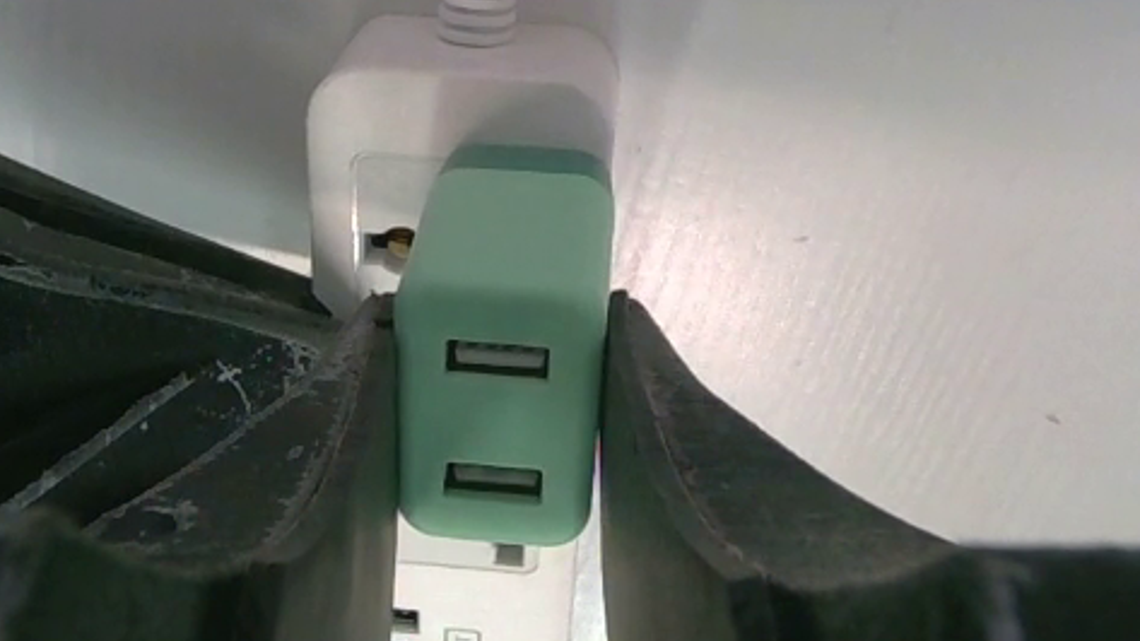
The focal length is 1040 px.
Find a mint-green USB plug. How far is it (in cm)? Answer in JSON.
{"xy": [509, 266], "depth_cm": 12.7}
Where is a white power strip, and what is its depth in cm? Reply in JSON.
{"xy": [480, 594], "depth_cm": 17.5}
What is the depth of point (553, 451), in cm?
13.0
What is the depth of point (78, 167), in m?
0.190
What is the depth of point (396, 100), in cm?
14.8
